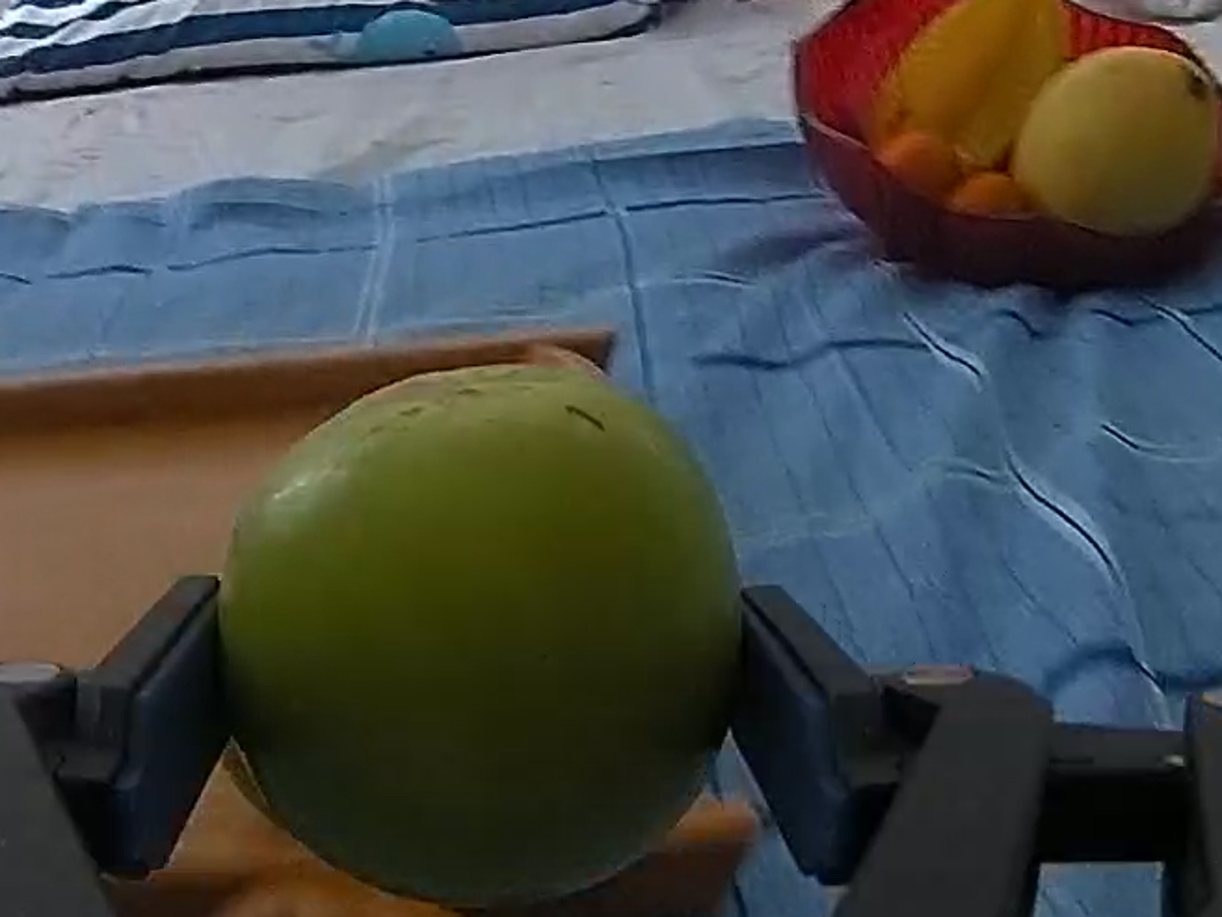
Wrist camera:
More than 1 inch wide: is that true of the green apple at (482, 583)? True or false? true
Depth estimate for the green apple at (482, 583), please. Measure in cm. 11.3 centimeters
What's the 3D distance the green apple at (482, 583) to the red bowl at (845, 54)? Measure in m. 0.555 meters
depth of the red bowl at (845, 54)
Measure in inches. 24.7 inches
